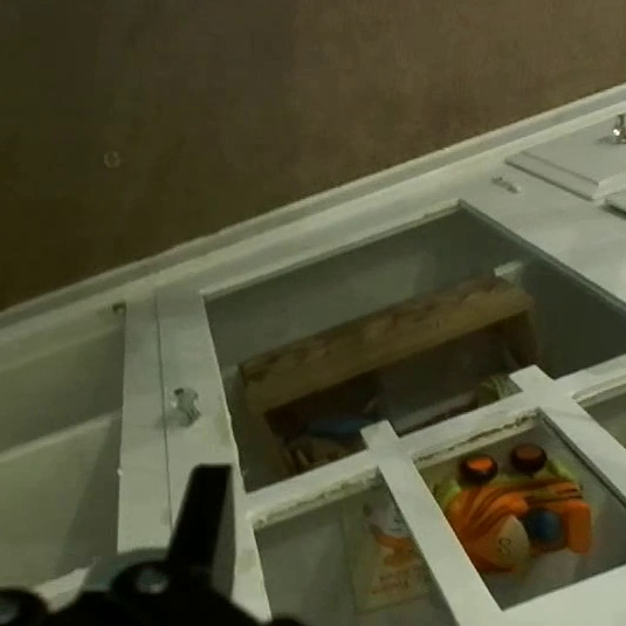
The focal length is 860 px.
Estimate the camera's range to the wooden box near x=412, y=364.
0.831 m.
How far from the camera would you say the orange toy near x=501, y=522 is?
0.635 m.
